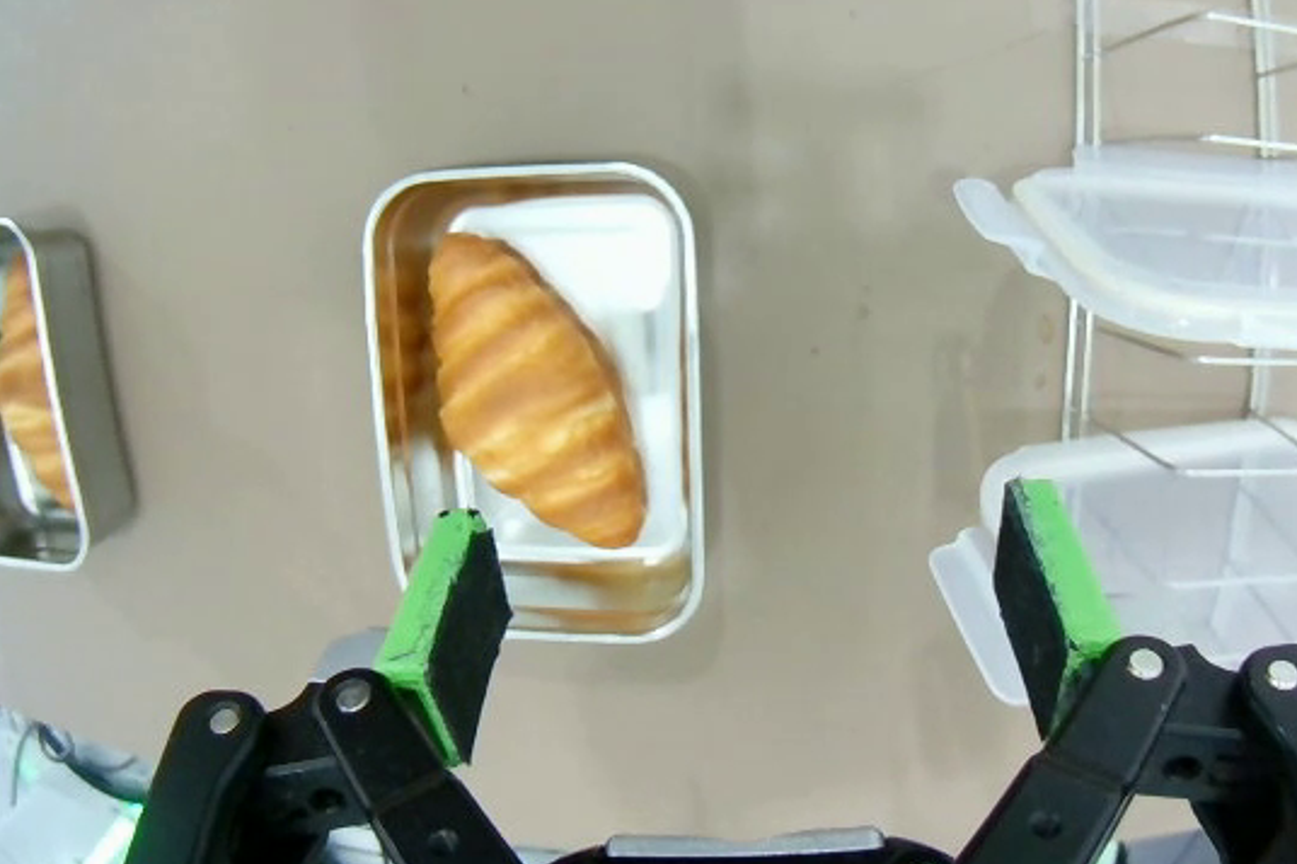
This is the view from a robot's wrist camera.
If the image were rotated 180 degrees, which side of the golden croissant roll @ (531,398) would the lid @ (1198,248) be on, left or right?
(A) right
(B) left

B

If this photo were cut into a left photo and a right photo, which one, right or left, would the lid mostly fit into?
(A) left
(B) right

B

